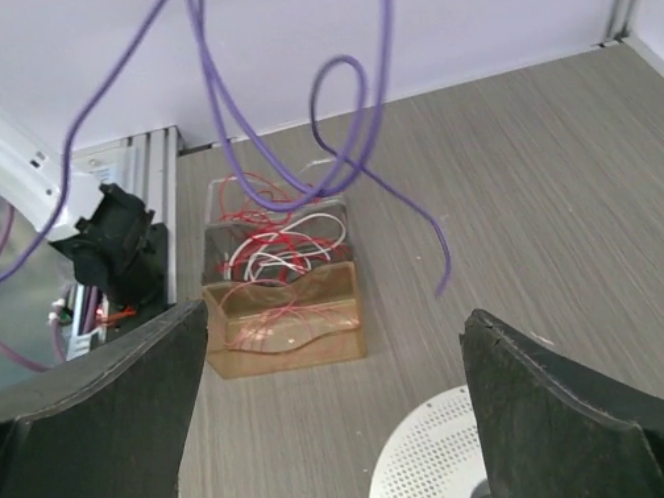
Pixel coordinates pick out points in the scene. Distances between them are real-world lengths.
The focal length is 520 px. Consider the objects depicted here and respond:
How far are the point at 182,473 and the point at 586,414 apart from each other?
48.3 cm

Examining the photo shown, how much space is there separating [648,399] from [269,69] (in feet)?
2.517

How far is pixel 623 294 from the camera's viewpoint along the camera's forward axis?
0.517 m

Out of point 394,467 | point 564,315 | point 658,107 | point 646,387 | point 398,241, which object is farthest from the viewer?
point 658,107

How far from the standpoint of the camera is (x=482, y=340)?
0.417 ft

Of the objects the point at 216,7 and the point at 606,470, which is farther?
the point at 216,7

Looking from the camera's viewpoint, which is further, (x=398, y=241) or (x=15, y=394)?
(x=398, y=241)

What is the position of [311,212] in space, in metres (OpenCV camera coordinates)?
(-0.024, -0.043, 0.612)

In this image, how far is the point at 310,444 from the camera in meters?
0.479

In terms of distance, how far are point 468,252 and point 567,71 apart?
1.198ft

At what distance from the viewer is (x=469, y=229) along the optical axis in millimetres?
602

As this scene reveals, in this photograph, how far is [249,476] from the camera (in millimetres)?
471

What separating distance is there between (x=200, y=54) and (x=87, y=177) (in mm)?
306

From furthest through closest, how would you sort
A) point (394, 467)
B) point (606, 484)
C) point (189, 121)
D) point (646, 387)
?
point (189, 121), point (646, 387), point (394, 467), point (606, 484)

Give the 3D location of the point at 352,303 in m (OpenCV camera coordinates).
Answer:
(0.022, 0.060, 0.563)

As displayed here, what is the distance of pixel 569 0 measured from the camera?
2.535ft

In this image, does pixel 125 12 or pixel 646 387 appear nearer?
pixel 646 387

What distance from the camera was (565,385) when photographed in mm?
88

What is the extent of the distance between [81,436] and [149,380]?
1.09 inches

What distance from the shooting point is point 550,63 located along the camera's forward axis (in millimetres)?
767

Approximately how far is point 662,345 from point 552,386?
0.483 meters

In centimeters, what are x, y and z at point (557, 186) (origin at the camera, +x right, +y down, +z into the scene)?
(27.4, -7.6, 62.0)

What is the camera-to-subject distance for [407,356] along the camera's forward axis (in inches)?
20.36
